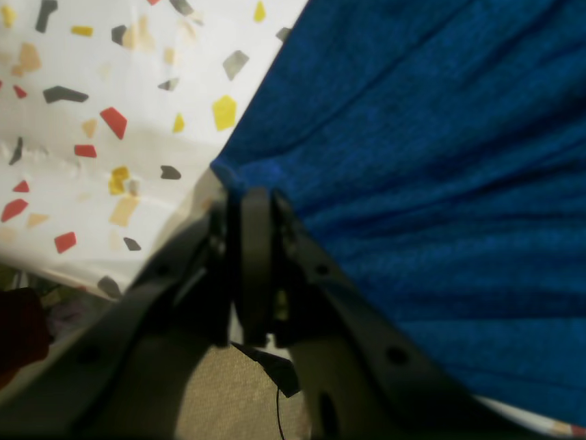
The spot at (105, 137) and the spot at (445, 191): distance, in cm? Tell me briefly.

The straight-line distance between the spot at (105, 137) and the spot at (445, 191) is 14.8 centimeters.

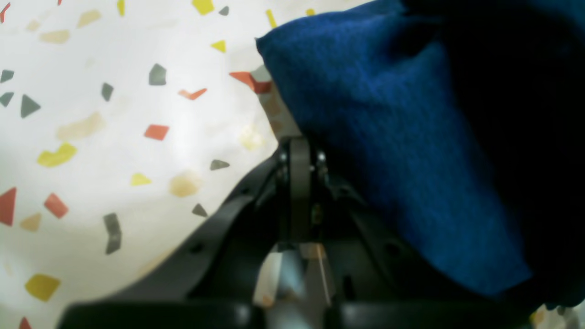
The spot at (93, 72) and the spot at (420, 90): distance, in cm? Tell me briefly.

The straight-line distance between the spot at (93, 72) and the spot at (420, 90) is 14.7 centimeters.

